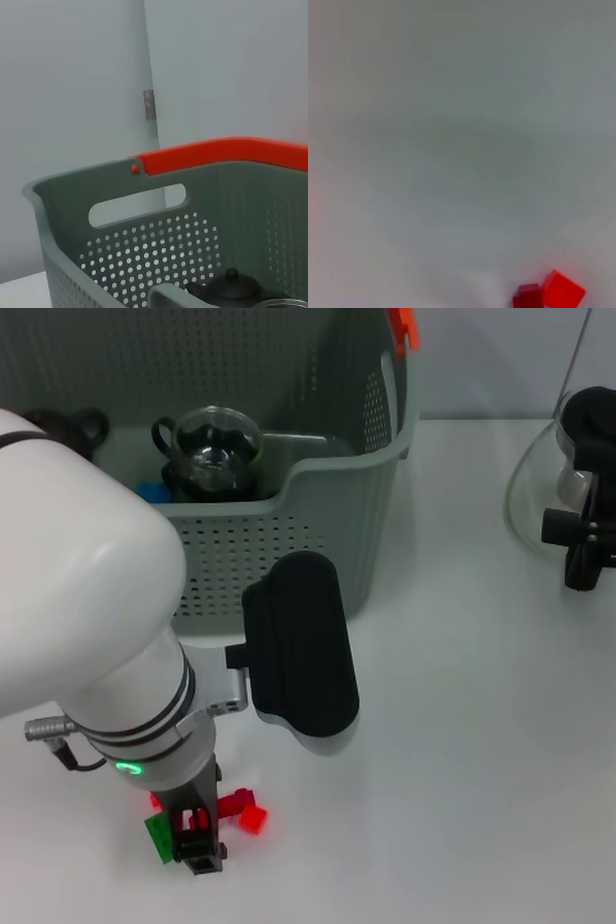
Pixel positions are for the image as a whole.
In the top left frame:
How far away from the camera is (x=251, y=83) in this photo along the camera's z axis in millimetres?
651

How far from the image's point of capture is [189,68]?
0.75 meters

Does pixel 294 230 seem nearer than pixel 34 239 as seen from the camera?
Yes

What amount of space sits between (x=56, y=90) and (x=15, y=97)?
52 mm

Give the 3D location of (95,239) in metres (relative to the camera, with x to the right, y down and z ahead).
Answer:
(-0.056, 0.082, 0.601)

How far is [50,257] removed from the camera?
1.585 ft

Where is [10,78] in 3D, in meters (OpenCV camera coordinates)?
(-0.180, -0.095, 0.786)

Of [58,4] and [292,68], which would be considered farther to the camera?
[58,4]

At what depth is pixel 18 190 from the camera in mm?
823

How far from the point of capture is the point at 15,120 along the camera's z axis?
80.0cm

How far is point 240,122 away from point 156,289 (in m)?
0.39

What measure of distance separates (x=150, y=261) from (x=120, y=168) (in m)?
0.10

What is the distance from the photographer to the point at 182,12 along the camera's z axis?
729mm

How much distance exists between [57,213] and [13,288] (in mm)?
278

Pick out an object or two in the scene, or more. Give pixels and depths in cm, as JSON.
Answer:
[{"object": "small dark lidded pot", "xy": [231, 285], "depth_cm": 62.0}]

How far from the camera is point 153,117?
2.811ft

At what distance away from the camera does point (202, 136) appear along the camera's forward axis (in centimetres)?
75.7

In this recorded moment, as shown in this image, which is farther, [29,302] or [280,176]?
[29,302]
